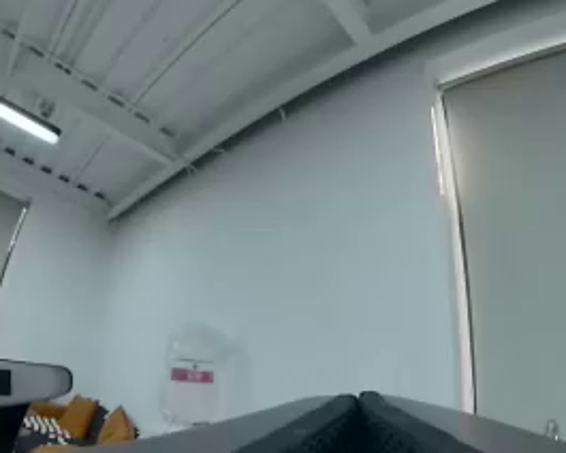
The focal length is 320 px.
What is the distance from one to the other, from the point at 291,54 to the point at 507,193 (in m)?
1.598

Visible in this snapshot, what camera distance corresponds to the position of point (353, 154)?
1.613m

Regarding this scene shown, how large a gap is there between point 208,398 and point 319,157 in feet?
4.675

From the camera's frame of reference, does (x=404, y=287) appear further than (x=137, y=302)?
No

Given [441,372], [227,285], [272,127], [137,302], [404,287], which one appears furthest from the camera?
[137,302]

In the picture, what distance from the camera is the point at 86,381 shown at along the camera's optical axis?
3.436m

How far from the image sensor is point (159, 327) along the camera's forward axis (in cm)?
239.6

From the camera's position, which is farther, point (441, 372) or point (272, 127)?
point (272, 127)

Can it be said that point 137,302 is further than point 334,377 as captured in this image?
Yes

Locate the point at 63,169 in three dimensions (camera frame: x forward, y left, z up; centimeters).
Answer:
(373.3, 272.1, 68.5)

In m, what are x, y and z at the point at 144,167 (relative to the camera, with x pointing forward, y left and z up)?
(3.428, 1.496, 0.622)

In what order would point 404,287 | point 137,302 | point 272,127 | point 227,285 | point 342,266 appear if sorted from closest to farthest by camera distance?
1. point 404,287
2. point 342,266
3. point 227,285
4. point 272,127
5. point 137,302

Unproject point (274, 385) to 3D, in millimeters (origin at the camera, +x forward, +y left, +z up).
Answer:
(1393, 58, -721)

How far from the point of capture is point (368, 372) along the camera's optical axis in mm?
1095

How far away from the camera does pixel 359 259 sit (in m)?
1.329

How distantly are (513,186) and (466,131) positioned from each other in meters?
0.407

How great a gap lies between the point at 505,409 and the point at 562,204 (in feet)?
2.632

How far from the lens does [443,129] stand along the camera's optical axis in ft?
4.568

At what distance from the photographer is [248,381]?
1.522 m

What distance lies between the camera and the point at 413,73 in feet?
5.084

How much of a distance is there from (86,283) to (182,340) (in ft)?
9.850

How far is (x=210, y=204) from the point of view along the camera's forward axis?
2.518 meters

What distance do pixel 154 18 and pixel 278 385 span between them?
2270 millimetres
